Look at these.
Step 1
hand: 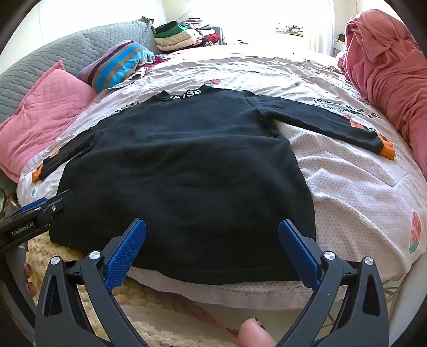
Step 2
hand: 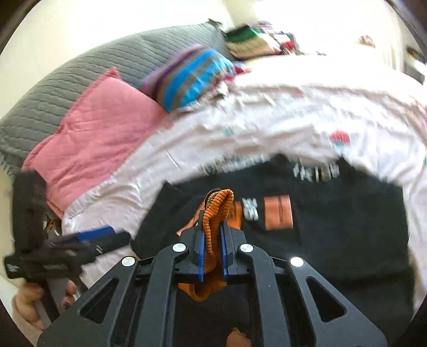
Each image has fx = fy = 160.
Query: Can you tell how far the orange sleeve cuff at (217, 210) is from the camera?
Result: 4.4 inches
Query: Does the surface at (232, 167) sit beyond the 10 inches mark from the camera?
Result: yep
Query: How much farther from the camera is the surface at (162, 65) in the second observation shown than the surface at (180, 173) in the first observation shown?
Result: 25.4 inches
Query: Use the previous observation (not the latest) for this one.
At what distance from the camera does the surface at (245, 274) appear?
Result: 5.4 inches
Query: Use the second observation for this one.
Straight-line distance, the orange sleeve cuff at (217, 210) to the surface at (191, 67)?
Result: 32.4 inches
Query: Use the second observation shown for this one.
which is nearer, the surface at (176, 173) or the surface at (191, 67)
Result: the surface at (176, 173)
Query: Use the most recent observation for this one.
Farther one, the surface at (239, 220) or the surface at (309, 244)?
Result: the surface at (239, 220)
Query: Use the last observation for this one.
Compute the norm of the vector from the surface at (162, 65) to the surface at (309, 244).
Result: 45.2 inches
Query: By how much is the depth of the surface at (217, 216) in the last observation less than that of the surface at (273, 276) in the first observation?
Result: 0.9 inches
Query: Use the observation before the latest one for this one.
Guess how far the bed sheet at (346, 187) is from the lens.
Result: 6.5 inches
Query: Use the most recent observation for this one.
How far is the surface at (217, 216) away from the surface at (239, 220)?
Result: 5.3 inches
